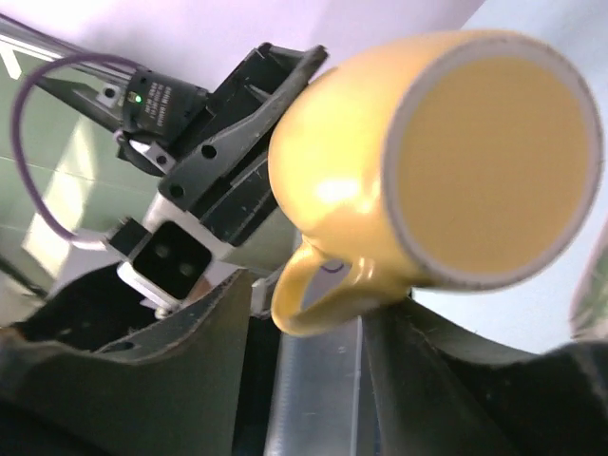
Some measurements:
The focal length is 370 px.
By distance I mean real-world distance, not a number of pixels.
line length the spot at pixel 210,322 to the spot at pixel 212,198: 0.13 m
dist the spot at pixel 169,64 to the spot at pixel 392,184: 0.88 m
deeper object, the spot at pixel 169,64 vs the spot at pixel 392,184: the spot at pixel 169,64
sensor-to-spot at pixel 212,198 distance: 0.21 m
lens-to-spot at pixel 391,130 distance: 0.07 m
